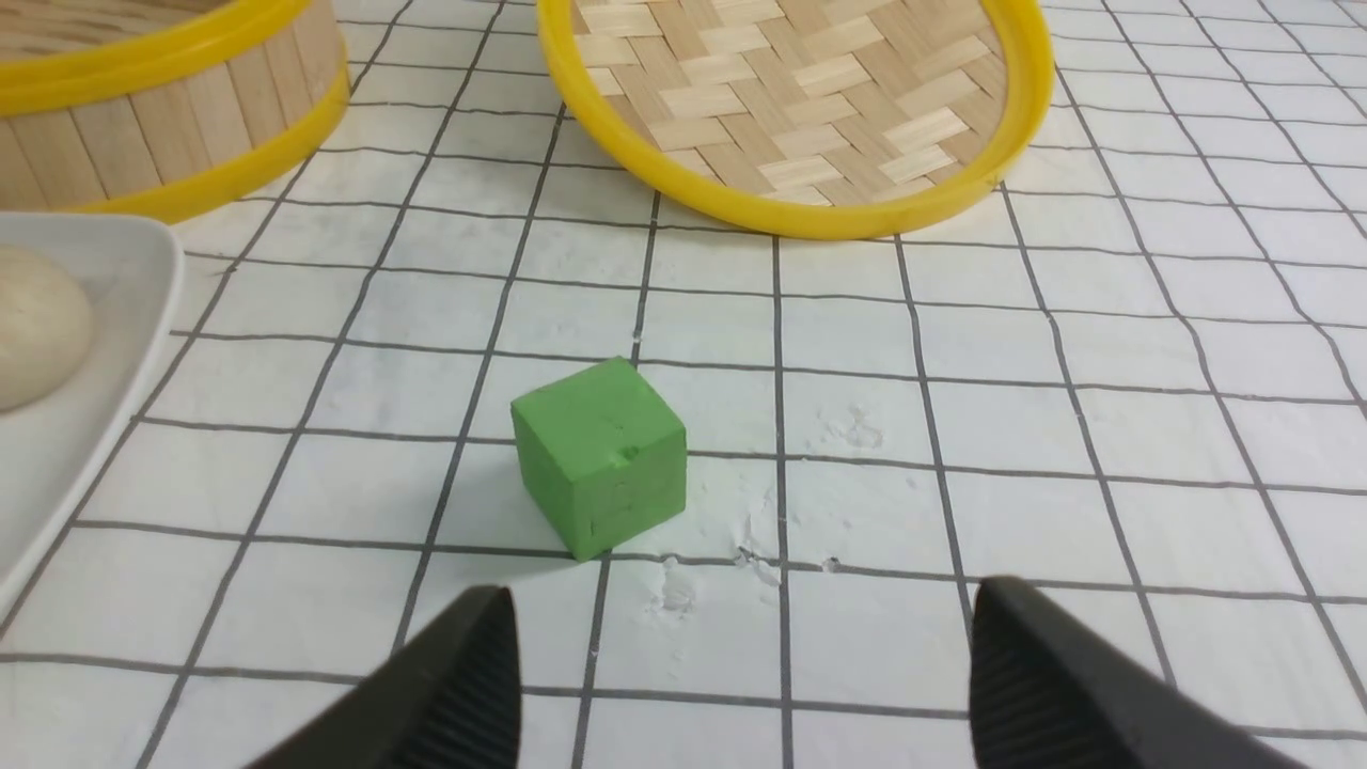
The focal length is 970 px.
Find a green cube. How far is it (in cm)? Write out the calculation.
Pixel: (595, 423)
Edge pixels: (565, 378), (642, 531)
Size in pixels = sqrt((642 - 565)^2 + (531 - 378)^2) = 171 px
Real size: about 4.6 cm
Depth = focal length * real size / size in pixels = 970 * 4.6 / 171 = 26.1 cm
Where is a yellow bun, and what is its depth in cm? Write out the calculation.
Pixel: (45, 305)
Edge pixels: (46, 259), (46, 394)
Size in pixels = 394 - 259 = 135 px
Real size: about 4.0 cm
Depth = focal length * real size / size in pixels = 970 * 4.0 / 135 = 28.7 cm
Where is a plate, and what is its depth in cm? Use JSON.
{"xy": [115, 252], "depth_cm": 32.1}
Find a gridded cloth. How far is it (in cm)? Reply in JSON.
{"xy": [1032, 391], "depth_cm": 31.8}
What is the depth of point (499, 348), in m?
0.324
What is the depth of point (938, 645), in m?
0.246
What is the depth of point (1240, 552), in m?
0.272
